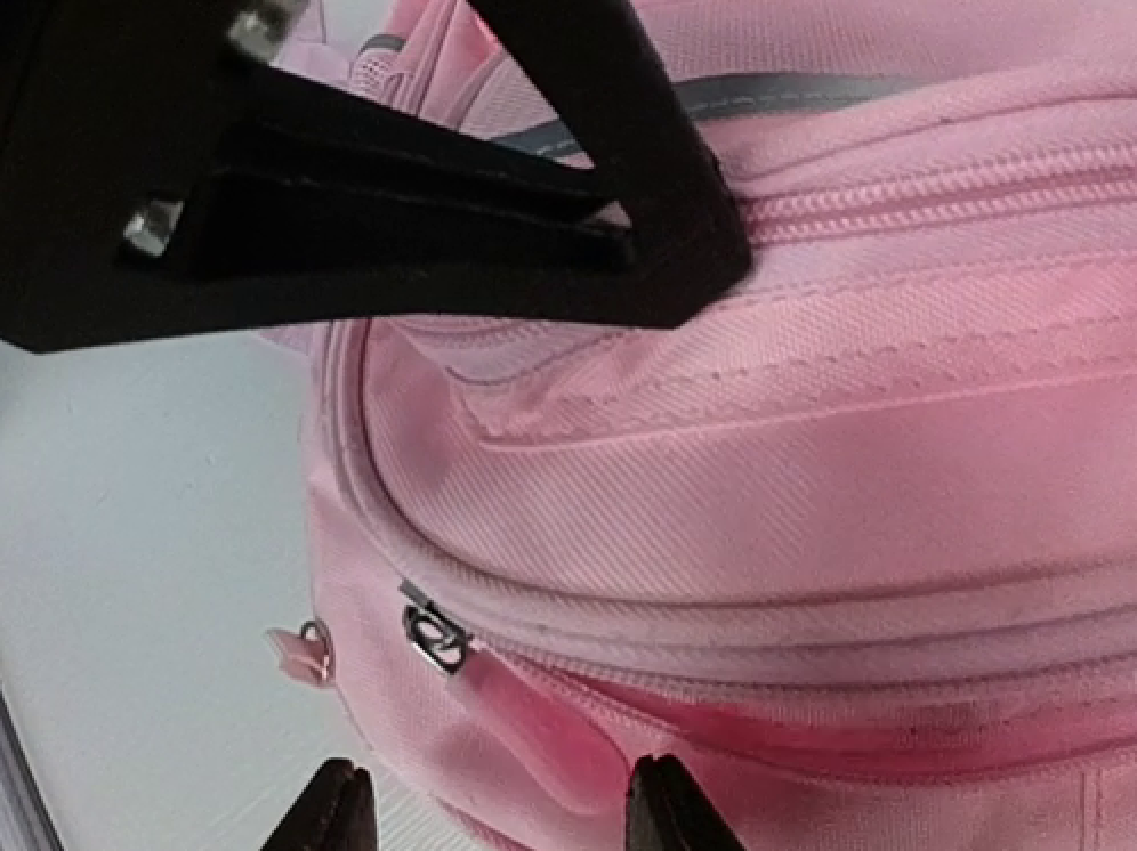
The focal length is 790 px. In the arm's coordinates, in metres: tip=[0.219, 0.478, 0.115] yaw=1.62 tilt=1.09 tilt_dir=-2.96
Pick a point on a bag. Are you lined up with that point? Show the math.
Bag: at (882, 541)
Going straight down, the gripper lands at: (550, 797)
Error right in the image ≈ 0.046 m
Error up in the image ≈ 0.022 m
Image right, in the arm's axes = (cos(yaw), sin(yaw)) = (cos(1.62), sin(1.62)) = (-0.049, 0.999)
Image up, in the arm's axes = (-sin(yaw), cos(yaw)) = (-0.999, -0.049)
Move = error right * image right + error up * image up = 0.046 * (-0.049, 0.999) + 0.022 * (-0.999, -0.049) = (-0.024, 0.045) m
New position = tip + move = (0.219, 0.478) + (-0.024, 0.045) = (0.195, 0.523) m
Length of the move = sqrt((-0.024)^2 + 0.045^2) = 0.051 m
Lined up (within 0.02 m)? 0.051 >= 0.02, so no
